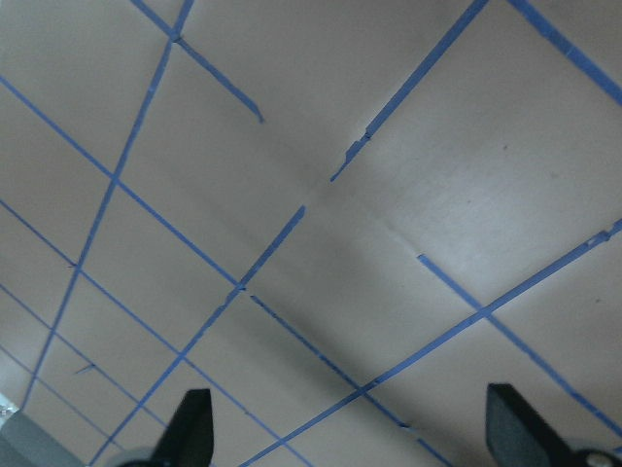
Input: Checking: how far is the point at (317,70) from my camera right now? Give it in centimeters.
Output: Maybe 47.1 centimeters.
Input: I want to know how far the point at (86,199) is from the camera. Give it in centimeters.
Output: The depth is 70.8 centimeters.
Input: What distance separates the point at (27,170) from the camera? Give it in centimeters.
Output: 73.0 centimeters.
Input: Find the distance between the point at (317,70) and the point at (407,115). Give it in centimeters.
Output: Straight line: 10.5 centimeters.
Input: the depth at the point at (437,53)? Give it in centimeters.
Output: It's about 42.0 centimeters away.
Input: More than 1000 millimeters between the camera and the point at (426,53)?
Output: no
